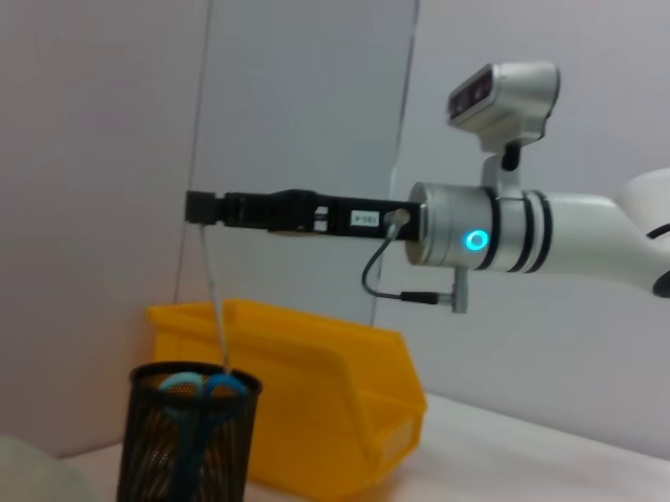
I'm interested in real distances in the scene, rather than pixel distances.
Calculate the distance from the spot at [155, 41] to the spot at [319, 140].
268 millimetres
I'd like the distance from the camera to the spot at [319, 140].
755 millimetres
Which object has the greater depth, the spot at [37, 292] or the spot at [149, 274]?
The spot at [149, 274]
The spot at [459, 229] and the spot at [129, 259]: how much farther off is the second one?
107 millimetres
